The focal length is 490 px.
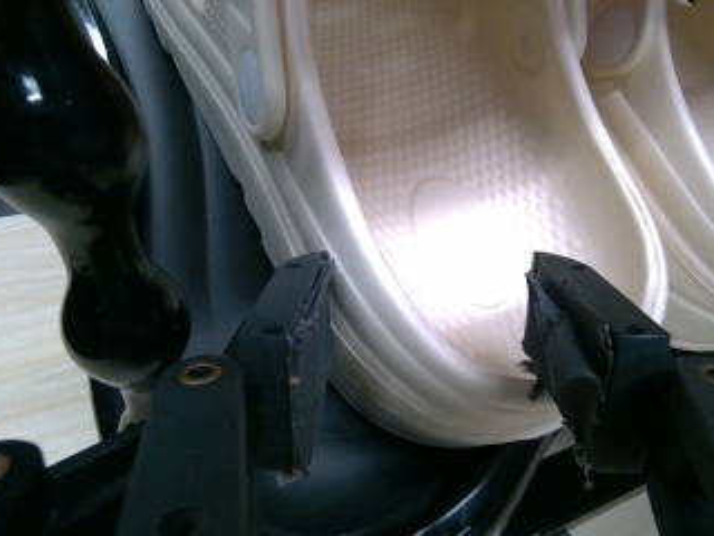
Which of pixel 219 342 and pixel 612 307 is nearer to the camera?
pixel 612 307

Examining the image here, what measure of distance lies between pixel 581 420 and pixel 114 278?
69 mm

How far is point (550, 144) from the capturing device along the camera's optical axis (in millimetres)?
134

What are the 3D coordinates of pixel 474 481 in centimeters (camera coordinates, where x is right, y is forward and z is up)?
(3.0, 12.1, -5.4)

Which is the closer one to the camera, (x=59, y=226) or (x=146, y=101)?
(x=59, y=226)

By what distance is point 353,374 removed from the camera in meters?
0.115

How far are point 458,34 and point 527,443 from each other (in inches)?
4.74

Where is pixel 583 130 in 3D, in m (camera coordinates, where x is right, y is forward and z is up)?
(0.062, 0.127, 0.037)

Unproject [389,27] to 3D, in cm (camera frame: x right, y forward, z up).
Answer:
(1.0, 14.5, 7.2)

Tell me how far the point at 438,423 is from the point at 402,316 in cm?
3.0

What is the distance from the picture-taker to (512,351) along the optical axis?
11.8 cm

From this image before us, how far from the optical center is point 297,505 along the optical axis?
118 mm

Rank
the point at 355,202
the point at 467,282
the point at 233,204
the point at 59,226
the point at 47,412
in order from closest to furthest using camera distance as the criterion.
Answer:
the point at 59,226
the point at 355,202
the point at 467,282
the point at 233,204
the point at 47,412

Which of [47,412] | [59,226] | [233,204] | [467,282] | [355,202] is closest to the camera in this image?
[59,226]

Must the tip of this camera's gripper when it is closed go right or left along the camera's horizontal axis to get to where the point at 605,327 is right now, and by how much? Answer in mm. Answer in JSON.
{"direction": "right", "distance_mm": 19}

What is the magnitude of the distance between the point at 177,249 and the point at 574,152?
0.119 m

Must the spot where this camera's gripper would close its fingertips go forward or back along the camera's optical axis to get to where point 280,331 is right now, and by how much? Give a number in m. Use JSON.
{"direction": "back", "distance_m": 0.041}

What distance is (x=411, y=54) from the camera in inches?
5.73

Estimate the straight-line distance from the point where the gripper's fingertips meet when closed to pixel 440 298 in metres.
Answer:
0.013

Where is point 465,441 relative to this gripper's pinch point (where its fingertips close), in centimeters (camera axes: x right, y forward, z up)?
(0.9, 0.5, -3.5)

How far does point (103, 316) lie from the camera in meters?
0.064

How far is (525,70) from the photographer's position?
0.448ft

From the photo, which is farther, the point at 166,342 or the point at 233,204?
the point at 233,204

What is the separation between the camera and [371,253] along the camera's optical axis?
100mm

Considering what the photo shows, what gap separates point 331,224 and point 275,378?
0.042 metres

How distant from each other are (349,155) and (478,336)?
61 millimetres

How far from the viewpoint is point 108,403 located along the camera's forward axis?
11.0cm
